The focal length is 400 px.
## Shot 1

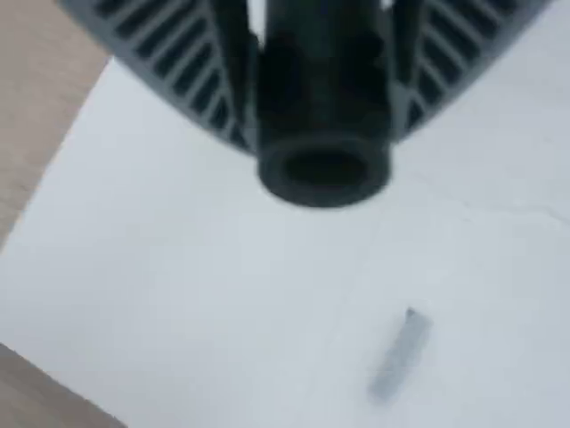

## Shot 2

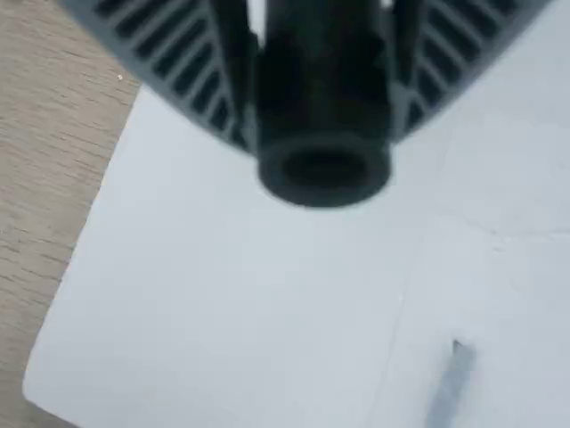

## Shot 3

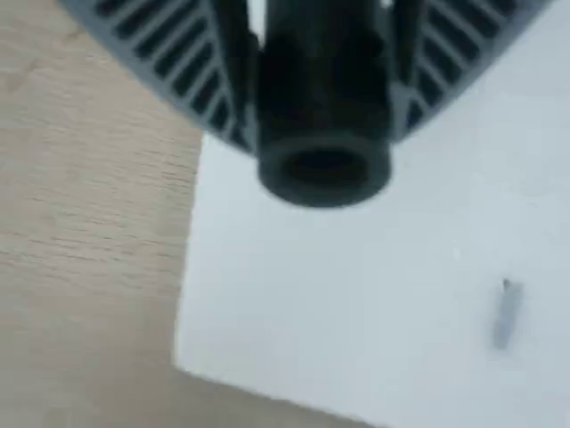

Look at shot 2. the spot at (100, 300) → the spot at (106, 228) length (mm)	43
